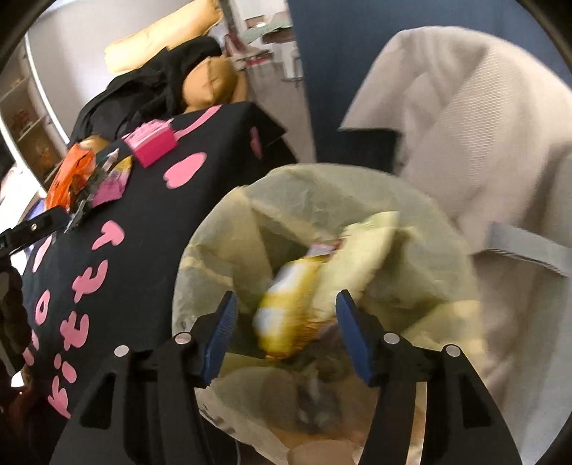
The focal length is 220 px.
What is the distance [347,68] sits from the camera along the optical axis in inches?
10.54

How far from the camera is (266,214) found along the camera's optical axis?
0.194 metres

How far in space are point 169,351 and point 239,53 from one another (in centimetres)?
365.8

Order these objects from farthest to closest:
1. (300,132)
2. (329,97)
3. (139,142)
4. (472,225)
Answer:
(300,132), (329,97), (139,142), (472,225)

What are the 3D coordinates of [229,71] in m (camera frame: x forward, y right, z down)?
(0.440, -0.149, -0.443)

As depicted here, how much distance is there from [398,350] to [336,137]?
40.2 centimetres

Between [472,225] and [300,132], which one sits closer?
[472,225]

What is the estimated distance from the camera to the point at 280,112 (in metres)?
1.609

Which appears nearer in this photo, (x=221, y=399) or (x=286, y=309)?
(x=221, y=399)

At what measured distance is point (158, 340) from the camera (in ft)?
0.459

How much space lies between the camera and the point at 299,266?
0.555 ft

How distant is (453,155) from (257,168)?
0.311 m

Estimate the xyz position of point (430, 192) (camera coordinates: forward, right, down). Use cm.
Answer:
(15.1, 11.8, -4.0)

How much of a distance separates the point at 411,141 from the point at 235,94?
0.478 meters

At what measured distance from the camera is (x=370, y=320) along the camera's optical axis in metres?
0.087

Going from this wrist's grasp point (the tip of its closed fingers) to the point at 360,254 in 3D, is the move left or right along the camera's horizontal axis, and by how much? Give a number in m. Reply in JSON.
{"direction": "right", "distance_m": 0.050}

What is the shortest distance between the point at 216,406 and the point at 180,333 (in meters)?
0.049

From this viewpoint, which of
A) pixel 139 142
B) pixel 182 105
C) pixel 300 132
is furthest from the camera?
pixel 300 132

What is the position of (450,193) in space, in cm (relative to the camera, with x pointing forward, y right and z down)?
(13.5, 12.7, -3.7)

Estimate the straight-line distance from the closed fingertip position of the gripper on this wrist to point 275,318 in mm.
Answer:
29

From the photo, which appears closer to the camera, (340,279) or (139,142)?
(340,279)

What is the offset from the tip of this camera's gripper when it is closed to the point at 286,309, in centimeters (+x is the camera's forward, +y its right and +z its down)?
(2.0, -0.1, 1.1)

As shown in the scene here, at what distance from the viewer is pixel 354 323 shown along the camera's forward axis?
87 millimetres

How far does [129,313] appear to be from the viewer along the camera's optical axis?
15.3 cm

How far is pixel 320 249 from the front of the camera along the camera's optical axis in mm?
175

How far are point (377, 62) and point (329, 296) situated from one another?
0.344m

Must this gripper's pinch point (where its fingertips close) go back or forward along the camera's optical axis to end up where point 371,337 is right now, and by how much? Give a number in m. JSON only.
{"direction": "back", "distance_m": 0.053}
